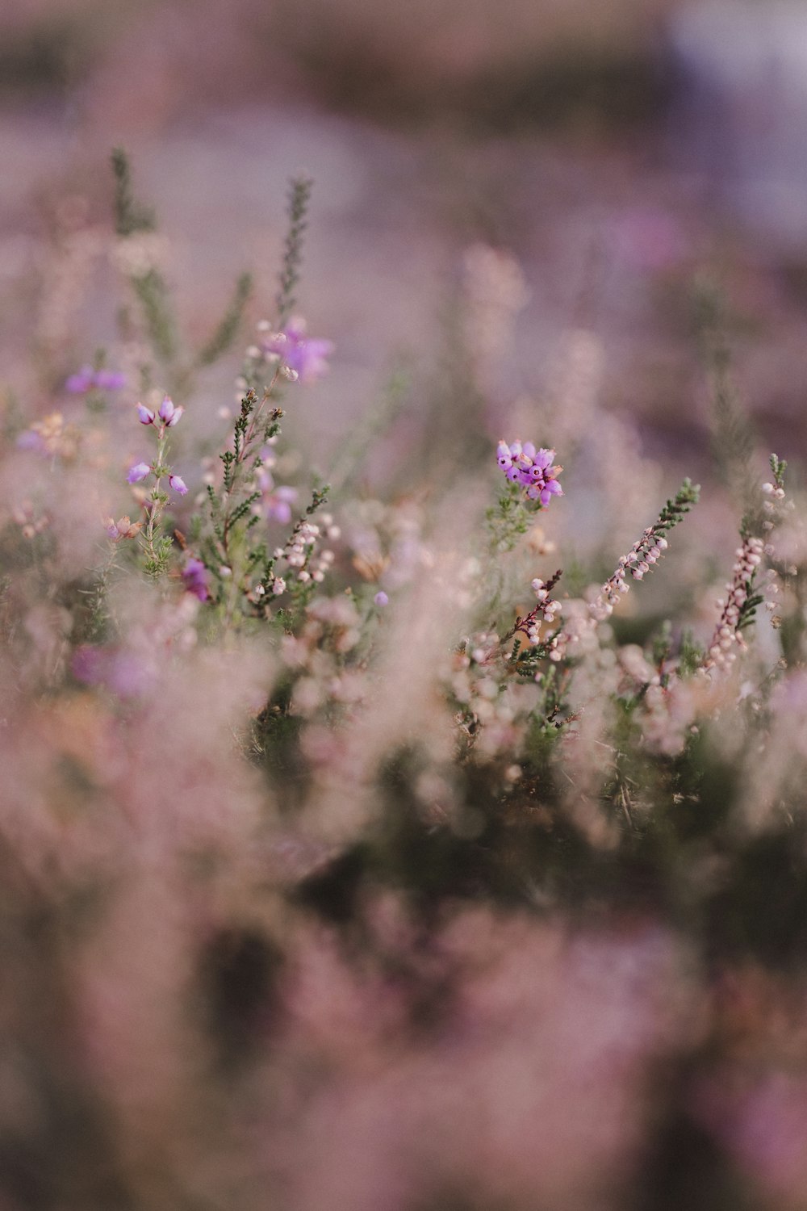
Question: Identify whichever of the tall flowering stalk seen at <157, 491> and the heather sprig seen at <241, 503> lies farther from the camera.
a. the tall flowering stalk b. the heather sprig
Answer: b

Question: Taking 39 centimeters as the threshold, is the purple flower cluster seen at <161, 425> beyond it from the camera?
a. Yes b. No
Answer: b

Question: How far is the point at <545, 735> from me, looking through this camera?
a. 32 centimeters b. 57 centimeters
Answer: a

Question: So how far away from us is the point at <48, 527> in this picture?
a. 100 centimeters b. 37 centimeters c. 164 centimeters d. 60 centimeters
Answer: b

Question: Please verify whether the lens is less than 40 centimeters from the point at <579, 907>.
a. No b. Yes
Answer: b

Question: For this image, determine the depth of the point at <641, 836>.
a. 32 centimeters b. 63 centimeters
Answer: a

